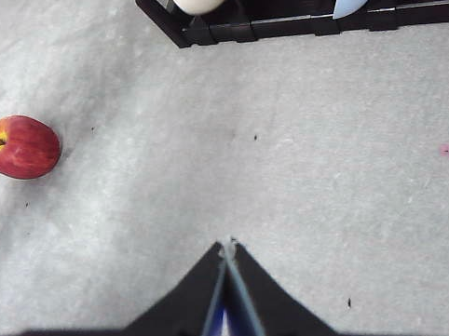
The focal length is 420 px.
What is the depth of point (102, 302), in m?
0.408
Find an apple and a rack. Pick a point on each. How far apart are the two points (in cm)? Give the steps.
Apple: pixel (22, 147), depth ≈ 46.0 cm
Rack: pixel (205, 29), depth ≈ 43.3 cm
Offset across the image ≈ 23.4 cm
Depth offset = 46.0 - 43.3 = 2.7 cm
Total distance = √(offset across the image² + depth offset²) = √(23.4² + 2.7²) = 23.6 cm
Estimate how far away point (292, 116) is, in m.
0.381
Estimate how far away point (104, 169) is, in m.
0.465
